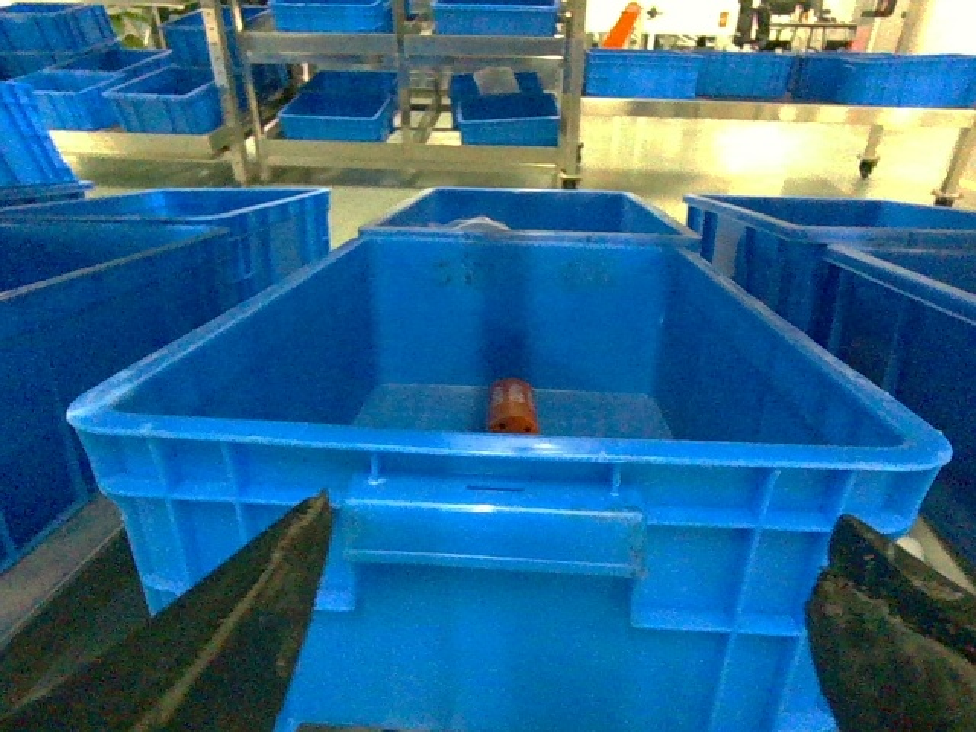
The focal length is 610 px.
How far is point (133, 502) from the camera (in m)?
0.232
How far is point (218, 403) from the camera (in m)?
0.313
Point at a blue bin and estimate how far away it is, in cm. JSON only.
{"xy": [651, 532], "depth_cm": 21.9}
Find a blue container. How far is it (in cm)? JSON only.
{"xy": [767, 243], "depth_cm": 68.7}
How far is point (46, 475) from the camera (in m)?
0.399
